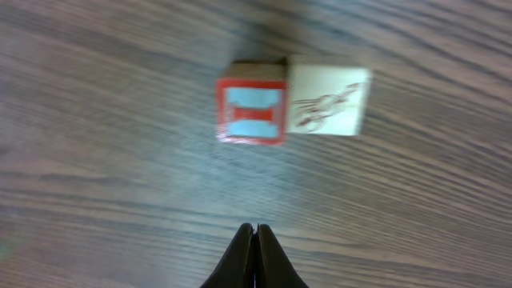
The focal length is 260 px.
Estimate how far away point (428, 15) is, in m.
0.11
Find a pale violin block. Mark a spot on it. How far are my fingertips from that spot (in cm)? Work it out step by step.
Where the fingertips would meet: pixel (253, 238), depth ≈ 9.5 cm
Pale violin block: pixel (330, 80), depth ≈ 10.3 cm
Forward = object depth − fingertip depth = 10.3 − 9.5 = 0.8 cm
Right of the fingertips ≈ 3.0 cm
Down from the fingertips ≈ -6.0 cm
Straight-line distance = √(forward² + right² + down²) = √(0.8² + 3.0² + (-6.0)²) = 6.8 cm
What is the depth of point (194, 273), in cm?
21.5
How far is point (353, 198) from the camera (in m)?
0.16
